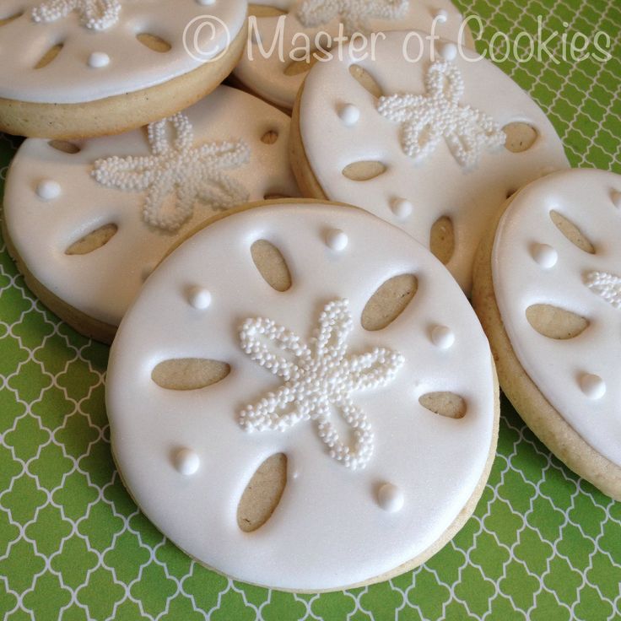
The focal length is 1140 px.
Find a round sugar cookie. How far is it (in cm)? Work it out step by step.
Location: (302, 399)
Endpoints: (157, 271), (457, 527)
Apparent span = sqrt((457 - 157)**2 + (527 - 271)**2) = 394 px
Actual span ~ 7.8 cm
Distance from the camera = focal length * actual span / apparent span = 1140 * 7.8 / 394 = 22.6 cm
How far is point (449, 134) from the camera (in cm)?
27.1
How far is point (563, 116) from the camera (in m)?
0.32
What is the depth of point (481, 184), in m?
0.27
